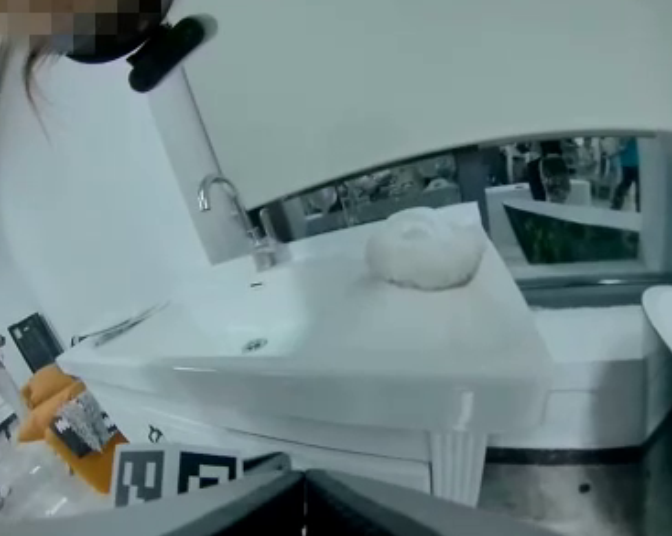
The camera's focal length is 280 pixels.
Q: Depth of the spot at column 292, row 258 from the viewer? Roughly is fine. Don't use digits.
A: seventy centimetres
Q: The spot at column 535, row 308 is how far from the camera? Roughly is fine. Don't use digits.
A: seventy-eight centimetres
Q: What depth does the camera see the spot at column 259, row 149 at? Roughly is fine. Don't use digits.
A: eighty-five centimetres
Q: Taking 30 centimetres as the threshold, is the spot at column 317, row 130 beyond it from the camera? Reply YES or NO.
A: YES
